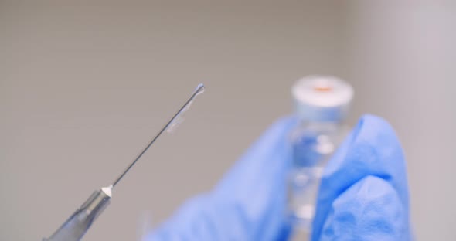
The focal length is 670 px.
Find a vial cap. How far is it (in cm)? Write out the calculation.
Pixel: (321, 98)
Opposite edges: (293, 96), (351, 100)
Apparent size = √((351 - 293)² + (100 - 96)²) = 58 px
Real size ≈ 1.4 cm
Depth = focal length · real size / apparent size = 670 · 1.4 / 58 = 16.2 cm
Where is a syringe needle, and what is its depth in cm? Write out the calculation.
Pixel: (165, 127)
Opposite edges: (112, 187), (204, 86)
Apparent size = √((204 - 112)² + (187 - 86)²) = 137 px
Real size ≈ 2.4 cm
Depth = focal length · real size / apparent size = 670 · 2.4 / 137 = 11.7 cm
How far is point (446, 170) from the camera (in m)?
0.141
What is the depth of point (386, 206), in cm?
12.2
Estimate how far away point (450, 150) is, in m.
0.139
